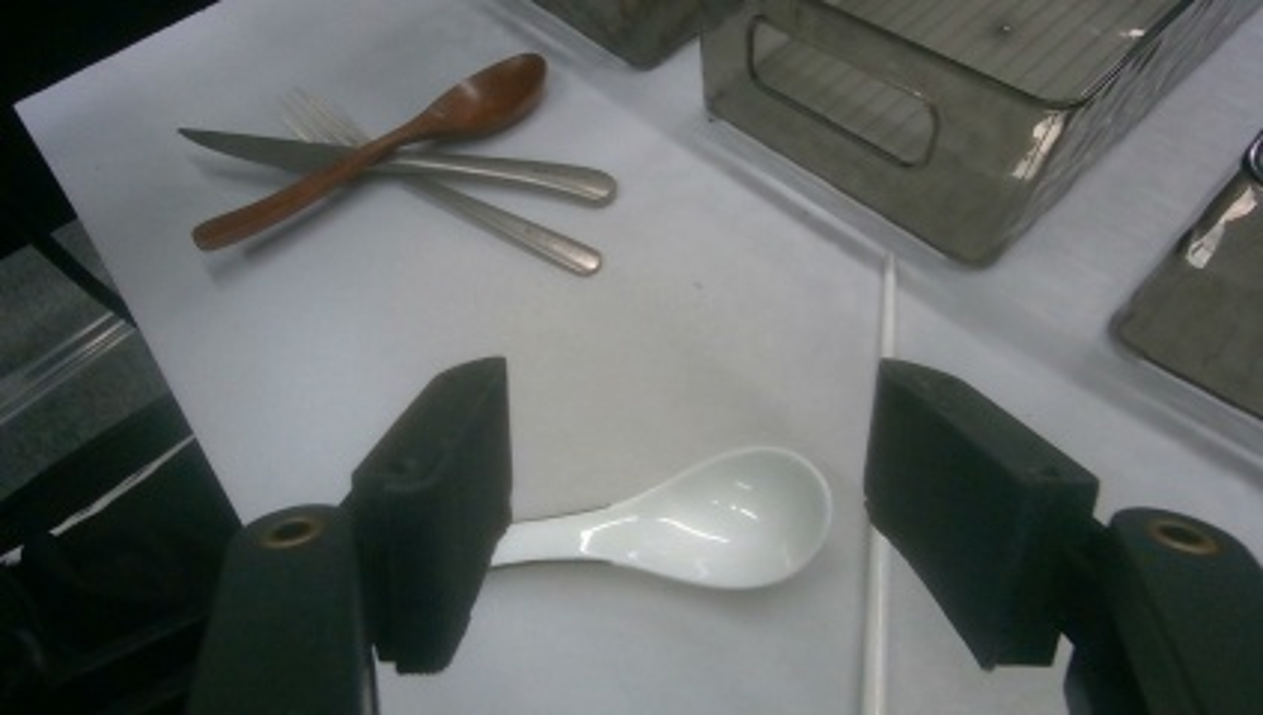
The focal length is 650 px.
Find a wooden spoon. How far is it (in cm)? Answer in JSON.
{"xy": [498, 96], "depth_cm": 31.5}
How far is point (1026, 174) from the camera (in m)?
0.20
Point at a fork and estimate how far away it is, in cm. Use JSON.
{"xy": [317, 123], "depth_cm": 34.1}
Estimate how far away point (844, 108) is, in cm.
29.2
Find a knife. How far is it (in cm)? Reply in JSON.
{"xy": [290, 156], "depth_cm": 31.8}
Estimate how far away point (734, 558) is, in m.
0.19
